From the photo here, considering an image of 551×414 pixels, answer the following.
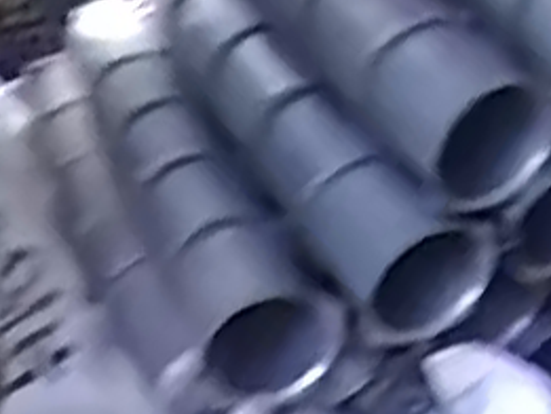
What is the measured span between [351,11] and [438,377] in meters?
0.372

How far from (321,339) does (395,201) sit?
149 millimetres

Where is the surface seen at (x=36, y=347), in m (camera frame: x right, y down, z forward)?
(-0.279, 0.164, 1.599)

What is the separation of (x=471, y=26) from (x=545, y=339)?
40.3cm

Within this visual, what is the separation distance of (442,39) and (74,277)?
0.627m

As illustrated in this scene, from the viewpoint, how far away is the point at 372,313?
1.266m

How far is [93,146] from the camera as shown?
5.480 feet

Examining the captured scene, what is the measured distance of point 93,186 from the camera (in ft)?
5.371

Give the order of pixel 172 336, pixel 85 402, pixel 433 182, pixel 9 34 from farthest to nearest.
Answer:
pixel 9 34, pixel 85 402, pixel 172 336, pixel 433 182

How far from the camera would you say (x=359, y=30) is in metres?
1.303

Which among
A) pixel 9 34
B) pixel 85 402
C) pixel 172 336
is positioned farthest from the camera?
pixel 9 34

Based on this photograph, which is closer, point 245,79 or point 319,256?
point 319,256

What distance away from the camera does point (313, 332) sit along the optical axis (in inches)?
49.85

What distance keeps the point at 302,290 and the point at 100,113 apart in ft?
1.529

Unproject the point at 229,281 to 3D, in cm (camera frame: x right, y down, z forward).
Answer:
(-4.4, 7.1, 127.7)

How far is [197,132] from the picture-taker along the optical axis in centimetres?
144.5

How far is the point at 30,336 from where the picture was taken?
1.631 m

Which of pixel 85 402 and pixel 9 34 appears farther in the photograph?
pixel 9 34

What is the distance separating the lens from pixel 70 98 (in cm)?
175.5

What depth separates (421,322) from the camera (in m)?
1.265

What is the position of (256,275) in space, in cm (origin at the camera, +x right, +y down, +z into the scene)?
(-1.8, 6.4, 126.1)

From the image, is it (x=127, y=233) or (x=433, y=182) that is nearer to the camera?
(x=433, y=182)

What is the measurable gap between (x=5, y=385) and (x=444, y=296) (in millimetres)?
594
